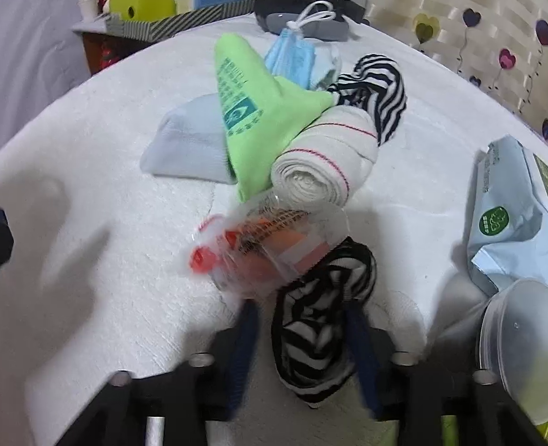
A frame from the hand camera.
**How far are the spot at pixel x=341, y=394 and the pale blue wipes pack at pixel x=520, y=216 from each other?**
0.14 m.

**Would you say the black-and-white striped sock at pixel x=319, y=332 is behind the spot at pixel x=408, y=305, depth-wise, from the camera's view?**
No.

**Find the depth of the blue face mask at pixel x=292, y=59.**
0.17 m.

